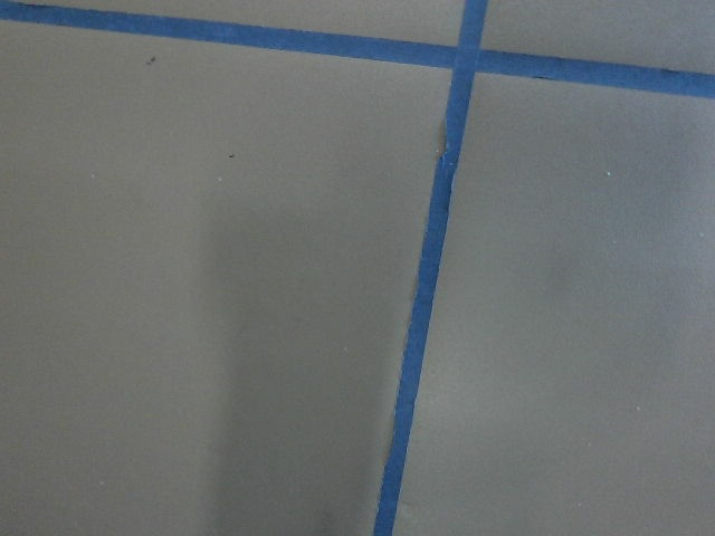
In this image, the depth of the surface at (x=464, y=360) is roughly 26 cm.
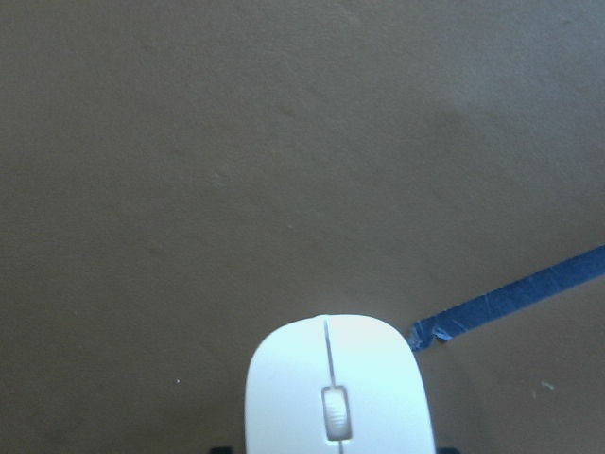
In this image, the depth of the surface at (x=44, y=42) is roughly 15 cm.
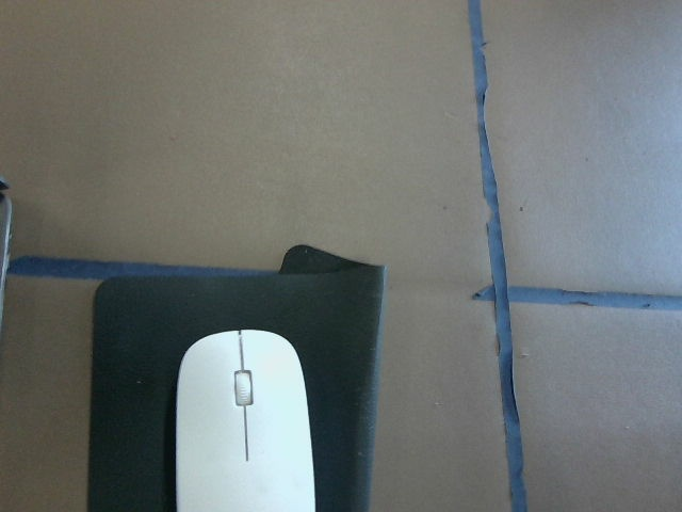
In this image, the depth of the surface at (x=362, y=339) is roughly 25 cm.
